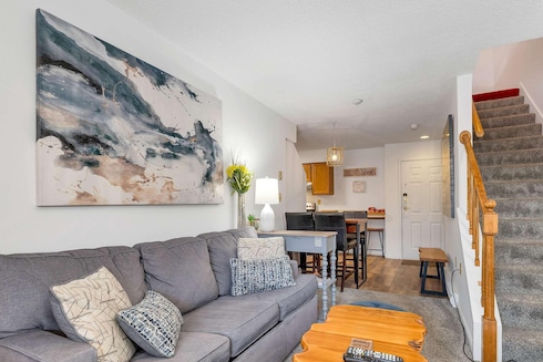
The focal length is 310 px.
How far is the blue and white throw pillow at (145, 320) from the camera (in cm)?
133.6
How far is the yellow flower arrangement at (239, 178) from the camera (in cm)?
309.6
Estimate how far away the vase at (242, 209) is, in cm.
319.9
